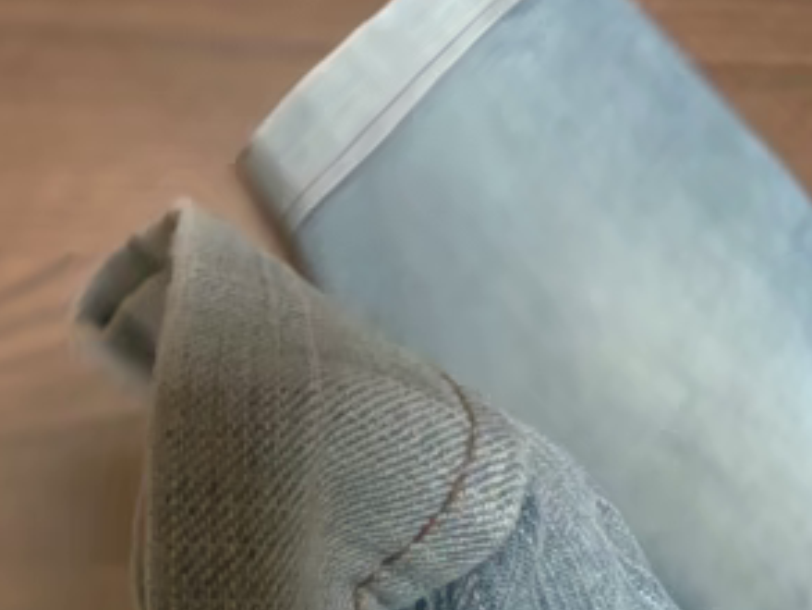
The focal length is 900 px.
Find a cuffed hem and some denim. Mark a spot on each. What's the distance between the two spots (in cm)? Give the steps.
Cuffed hem: at (353, 101), depth ~ 36.0 cm
Denim: at (530, 201), depth ~ 36.7 cm
Gap in the image plane ~ 8.2 cm
Depth gap = 36.7 - 36.0 = 0.7 cm
Distance = sqrt(gap in the image plane**2 + depth gap**2) = sqrt(8.2**2 + 0.7**2) = 8.2 cm
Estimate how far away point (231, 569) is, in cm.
7.9
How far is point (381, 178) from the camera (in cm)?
35.9
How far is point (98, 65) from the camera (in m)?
0.347
